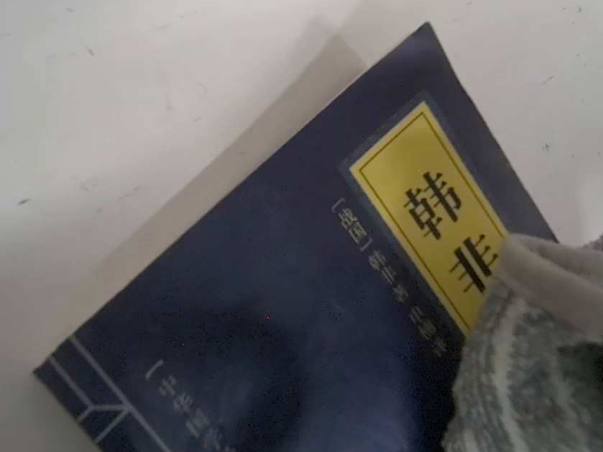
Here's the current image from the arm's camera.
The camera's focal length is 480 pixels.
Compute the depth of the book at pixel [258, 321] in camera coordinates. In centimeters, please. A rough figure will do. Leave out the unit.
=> 12
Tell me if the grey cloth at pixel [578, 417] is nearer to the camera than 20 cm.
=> yes
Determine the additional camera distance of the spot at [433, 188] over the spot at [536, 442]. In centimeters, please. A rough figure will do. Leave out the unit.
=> 3
